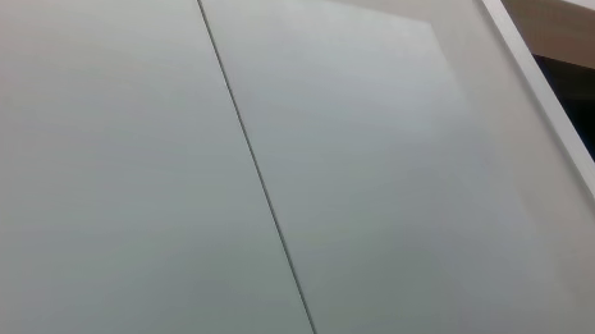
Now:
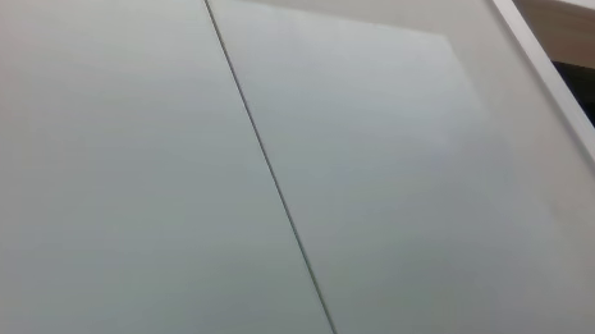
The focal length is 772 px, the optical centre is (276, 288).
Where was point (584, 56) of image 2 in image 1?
[567, 52]
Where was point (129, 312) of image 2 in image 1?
[104, 293]
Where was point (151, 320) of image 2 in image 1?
[126, 301]
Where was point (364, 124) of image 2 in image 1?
[346, 111]
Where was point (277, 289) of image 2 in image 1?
[254, 274]
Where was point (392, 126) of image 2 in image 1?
[374, 114]
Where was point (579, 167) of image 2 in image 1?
[556, 162]
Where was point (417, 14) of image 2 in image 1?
[403, 2]
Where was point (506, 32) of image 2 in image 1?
[489, 24]
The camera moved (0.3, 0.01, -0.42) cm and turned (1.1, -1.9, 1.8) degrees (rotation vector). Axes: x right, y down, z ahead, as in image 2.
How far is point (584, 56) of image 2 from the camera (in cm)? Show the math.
Match in image 1: (567, 52)
Lens distortion: small
With the camera's turn undone = (567, 52) rotated by (-1.1, 1.9, -1.8) degrees = (587, 56)
Disparity in x = 587 - 584 = 3 px, too small to triangulate
Estimated depth ≈ 178.3 cm
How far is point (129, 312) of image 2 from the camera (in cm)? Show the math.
Match in image 1: (104, 293)
Lens distortion: small
With the camera's turn undone = (104, 293) rotated by (-1.1, 1.9, -1.8) degrees = (131, 313)
Disparity in x = 131 - 129 = 2 px, too small to triangulate
Estimated depth ≈ 67.1 cm
